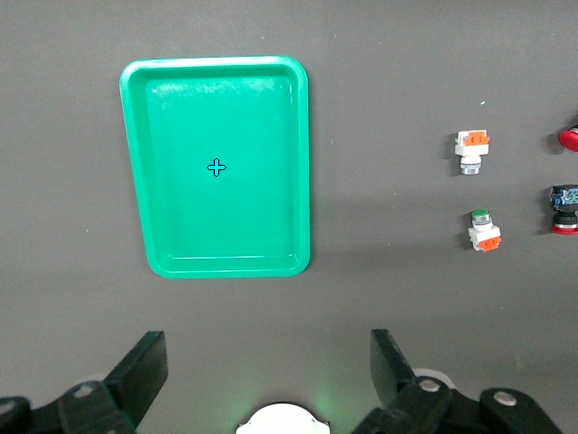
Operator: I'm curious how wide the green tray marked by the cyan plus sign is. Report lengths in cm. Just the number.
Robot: 26.5
